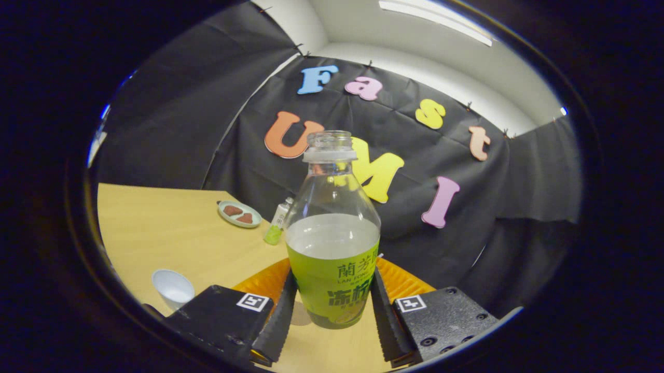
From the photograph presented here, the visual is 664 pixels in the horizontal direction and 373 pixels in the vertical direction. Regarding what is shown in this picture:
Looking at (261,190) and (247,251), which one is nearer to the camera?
(247,251)

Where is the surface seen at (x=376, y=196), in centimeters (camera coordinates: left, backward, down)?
(-19.9, -81.4, 3.8)

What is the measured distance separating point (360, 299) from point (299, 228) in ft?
0.28

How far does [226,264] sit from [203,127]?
0.93m

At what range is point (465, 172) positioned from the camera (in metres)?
0.73

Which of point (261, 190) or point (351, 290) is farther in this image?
point (261, 190)

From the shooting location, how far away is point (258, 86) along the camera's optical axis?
875 millimetres

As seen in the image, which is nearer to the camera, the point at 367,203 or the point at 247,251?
the point at 367,203

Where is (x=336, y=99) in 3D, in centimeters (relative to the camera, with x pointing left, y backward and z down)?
(-0.2, -86.6, -62.7)

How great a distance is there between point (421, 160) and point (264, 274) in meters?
0.89

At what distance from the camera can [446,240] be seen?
71.6cm

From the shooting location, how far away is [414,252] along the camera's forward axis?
74.5cm

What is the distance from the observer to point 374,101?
84.0 centimetres

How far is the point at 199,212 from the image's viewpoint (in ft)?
1.62

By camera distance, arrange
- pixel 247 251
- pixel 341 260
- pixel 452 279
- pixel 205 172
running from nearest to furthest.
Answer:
pixel 341 260 → pixel 247 251 → pixel 452 279 → pixel 205 172

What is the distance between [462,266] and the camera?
647 millimetres

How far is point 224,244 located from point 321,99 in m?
0.99

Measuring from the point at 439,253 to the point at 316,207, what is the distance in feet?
3.02

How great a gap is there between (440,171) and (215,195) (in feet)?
4.05

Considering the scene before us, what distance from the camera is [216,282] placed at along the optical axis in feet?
0.81

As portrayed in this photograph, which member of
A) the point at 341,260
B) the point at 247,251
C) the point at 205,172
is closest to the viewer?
the point at 341,260

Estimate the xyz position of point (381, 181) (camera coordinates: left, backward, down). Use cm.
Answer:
(-22.2, -81.7, -4.8)

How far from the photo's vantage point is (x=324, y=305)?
9.8 centimetres
